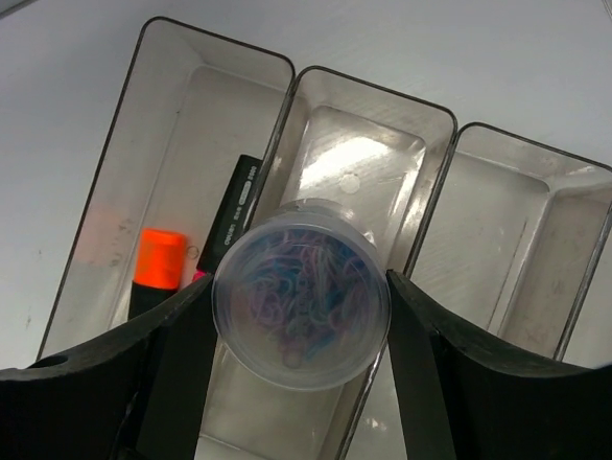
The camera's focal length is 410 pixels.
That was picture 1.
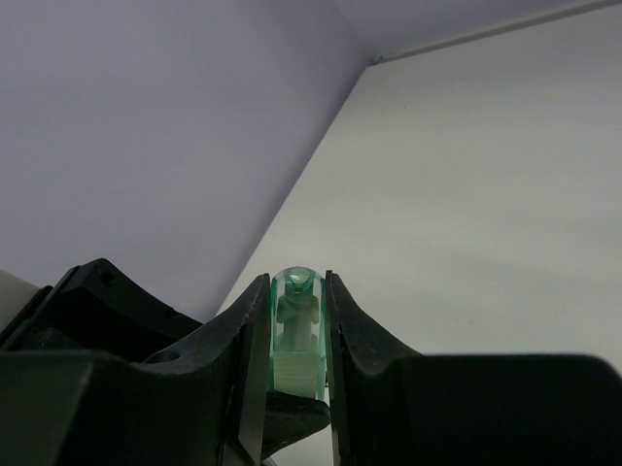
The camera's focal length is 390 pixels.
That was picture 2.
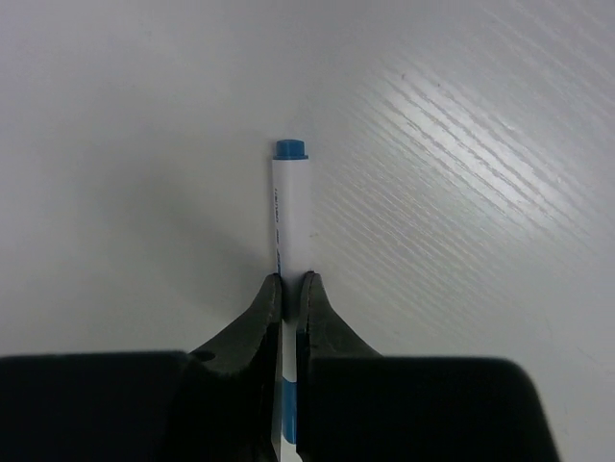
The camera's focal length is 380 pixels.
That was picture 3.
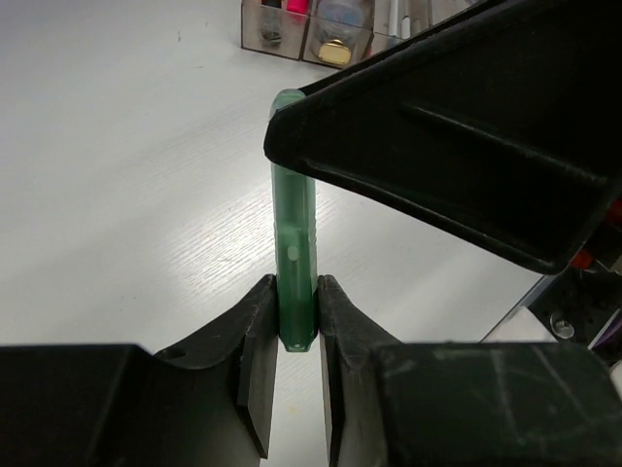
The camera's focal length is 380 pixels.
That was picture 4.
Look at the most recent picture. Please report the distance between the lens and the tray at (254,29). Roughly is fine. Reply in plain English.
Its depth is about 18 in.
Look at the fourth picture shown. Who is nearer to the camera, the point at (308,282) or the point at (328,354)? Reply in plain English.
That would be the point at (328,354).
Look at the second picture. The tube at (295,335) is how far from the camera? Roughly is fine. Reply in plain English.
About 6 in.
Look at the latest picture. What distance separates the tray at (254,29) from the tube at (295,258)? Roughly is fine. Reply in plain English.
roughly 17 in
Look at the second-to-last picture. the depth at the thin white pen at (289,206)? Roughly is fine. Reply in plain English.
Roughly 6 in.
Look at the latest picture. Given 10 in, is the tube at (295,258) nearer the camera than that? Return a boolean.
True
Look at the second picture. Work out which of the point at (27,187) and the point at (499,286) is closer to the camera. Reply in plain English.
The point at (499,286).
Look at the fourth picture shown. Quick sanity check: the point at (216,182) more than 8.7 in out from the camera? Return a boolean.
True
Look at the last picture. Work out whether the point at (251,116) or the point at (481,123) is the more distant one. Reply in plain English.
The point at (251,116), I'd say.
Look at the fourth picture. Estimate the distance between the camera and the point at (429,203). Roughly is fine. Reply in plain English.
That's 4 in.
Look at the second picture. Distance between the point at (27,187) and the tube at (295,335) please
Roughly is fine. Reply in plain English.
Around 22 in.
